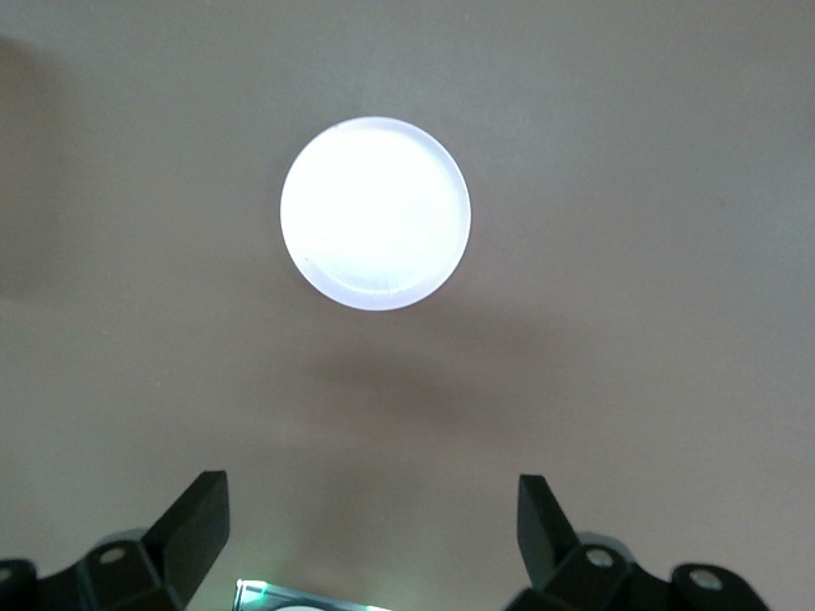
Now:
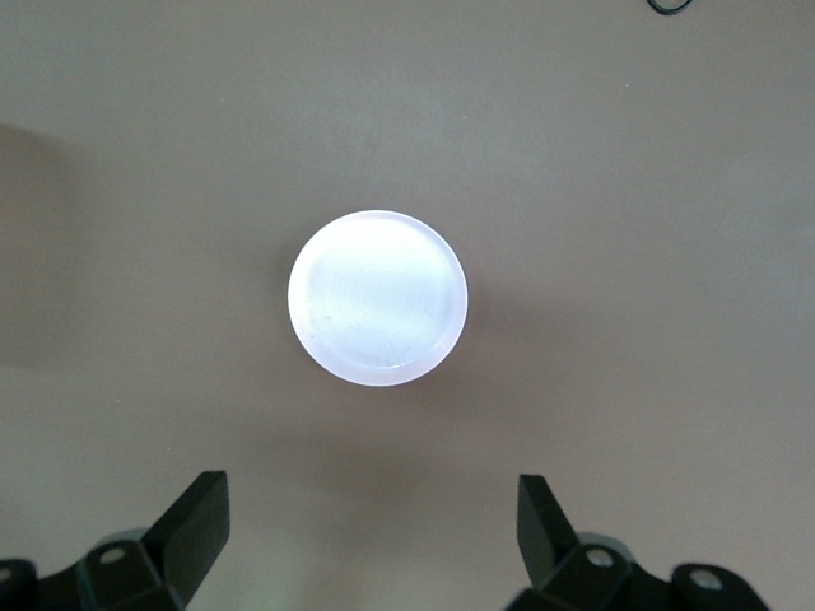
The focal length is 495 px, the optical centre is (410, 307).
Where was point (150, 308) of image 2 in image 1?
[136, 229]
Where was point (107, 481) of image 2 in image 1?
[94, 416]
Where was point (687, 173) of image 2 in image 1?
[705, 79]
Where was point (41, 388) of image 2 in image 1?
[23, 316]
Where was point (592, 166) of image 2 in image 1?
[604, 71]
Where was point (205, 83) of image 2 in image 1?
out of view
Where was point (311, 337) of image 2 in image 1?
[305, 260]
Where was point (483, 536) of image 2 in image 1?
[486, 475]
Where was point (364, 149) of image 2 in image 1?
[361, 53]
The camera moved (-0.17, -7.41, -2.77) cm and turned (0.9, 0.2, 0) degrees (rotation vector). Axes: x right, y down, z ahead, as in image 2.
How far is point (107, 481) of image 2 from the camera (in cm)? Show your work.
Match in image 1: (94, 416)
Lens distortion: small
Without the rotation = (94, 416) rotated by (-0.9, -0.2, 0) degrees = (90, 424)
Parallax in y = 424 - 481 = -57 px
Pixels from centre = 424 - 307 = 117 px
Depth = (focal length * move down - pixels from centre * move ahead) / parallax = (495 * (-7.41) - 117 * (-2.77)) / (-57) = (-3667.95 - (-324.09)) / (-57) = -3343.86 / (-57) = 58.7 cm
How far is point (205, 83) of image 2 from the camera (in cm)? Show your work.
Match in image 1: out of view, so can't triangulate
Depth by eye: about 48.2 cm
